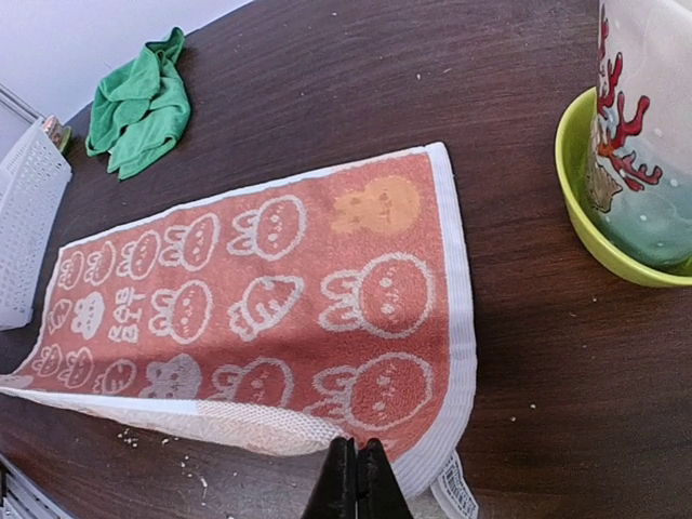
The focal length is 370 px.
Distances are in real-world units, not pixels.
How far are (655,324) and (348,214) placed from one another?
19.4cm

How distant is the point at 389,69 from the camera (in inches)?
10.93

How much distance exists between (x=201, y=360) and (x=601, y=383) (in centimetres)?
24.6

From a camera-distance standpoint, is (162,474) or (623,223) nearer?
(623,223)

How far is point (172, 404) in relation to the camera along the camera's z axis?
12.8 centimetres

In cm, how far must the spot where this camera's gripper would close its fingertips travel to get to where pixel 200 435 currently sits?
7.4

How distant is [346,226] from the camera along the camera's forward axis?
0.231 meters

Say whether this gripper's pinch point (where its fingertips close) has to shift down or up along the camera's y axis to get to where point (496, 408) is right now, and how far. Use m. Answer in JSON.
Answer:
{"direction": "down", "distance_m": 0.020}

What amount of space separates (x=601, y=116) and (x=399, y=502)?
137mm

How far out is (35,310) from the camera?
0.379m

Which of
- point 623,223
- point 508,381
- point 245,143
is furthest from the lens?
point 245,143

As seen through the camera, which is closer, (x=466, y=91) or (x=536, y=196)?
(x=536, y=196)

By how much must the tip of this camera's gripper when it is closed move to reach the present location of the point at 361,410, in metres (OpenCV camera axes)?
(0.004, 0.026, 0.091)

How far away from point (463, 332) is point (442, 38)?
0.247 metres

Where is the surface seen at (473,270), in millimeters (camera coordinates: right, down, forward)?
(66, 7, 192)

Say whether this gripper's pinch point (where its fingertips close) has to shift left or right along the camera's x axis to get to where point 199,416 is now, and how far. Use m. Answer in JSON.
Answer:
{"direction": "left", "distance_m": 0.059}

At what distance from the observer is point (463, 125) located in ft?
0.754

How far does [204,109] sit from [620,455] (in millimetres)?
460

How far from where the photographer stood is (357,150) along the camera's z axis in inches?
10.05

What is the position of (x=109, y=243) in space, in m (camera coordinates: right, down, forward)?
(-0.262, -0.015, 0.338)

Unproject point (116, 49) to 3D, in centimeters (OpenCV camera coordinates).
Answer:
(-45.7, -40.5, 53.1)

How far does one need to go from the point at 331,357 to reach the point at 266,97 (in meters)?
0.254

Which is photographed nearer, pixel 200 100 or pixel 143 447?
pixel 143 447

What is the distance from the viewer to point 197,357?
238mm

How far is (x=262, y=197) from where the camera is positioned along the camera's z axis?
0.269 m

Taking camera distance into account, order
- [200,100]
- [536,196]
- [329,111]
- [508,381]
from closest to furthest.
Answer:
[508,381] → [536,196] → [329,111] → [200,100]

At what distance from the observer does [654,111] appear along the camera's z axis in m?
0.072
